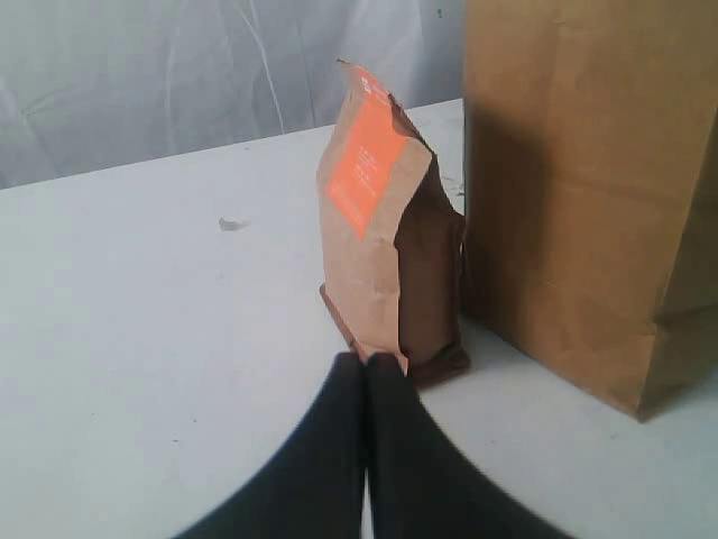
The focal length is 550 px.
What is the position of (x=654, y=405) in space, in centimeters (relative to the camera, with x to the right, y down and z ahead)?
(16.1, 8.7, 30.2)

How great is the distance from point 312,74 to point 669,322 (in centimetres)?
62.0

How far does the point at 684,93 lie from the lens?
209 mm

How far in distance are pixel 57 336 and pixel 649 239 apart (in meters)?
0.406

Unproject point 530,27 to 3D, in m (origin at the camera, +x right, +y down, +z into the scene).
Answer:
(0.076, -0.095, 0.244)

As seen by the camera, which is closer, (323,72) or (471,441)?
(471,441)

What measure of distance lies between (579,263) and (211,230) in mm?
366

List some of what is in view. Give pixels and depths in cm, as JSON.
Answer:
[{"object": "bag", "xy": [583, 190], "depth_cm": 25.9}, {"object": "pouch", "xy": [387, 257], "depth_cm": 28.4}]

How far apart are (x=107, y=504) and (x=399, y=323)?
182 millimetres

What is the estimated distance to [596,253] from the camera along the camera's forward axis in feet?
0.886

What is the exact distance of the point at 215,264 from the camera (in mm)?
488

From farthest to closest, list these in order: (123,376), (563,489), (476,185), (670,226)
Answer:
(123,376), (476,185), (563,489), (670,226)

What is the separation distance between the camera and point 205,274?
0.476 metres

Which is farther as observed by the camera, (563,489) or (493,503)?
(563,489)

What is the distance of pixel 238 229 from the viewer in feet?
1.762

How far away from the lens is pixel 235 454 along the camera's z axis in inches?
12.32

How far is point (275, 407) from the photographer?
339mm

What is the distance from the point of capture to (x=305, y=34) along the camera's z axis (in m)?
0.751
